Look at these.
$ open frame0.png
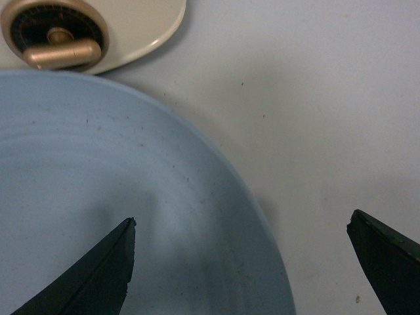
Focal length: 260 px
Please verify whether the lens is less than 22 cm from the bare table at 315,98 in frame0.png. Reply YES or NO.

YES

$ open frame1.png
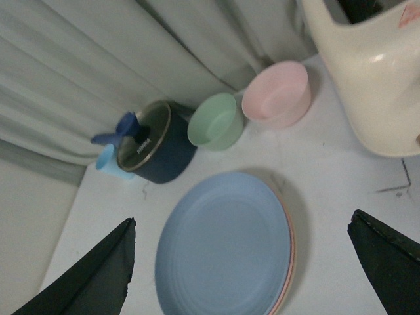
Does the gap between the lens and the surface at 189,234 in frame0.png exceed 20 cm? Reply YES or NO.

NO

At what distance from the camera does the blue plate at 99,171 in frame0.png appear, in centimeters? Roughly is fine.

13 cm

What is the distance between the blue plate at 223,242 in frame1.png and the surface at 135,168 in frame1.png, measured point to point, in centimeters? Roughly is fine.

22 cm

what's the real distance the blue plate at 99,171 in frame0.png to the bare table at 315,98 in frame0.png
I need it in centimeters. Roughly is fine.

13 cm

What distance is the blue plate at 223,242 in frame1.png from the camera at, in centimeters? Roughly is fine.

40 cm

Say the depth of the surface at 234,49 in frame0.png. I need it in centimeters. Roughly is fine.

16 cm

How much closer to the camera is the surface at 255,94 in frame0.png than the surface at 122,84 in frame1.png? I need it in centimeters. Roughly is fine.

38 cm

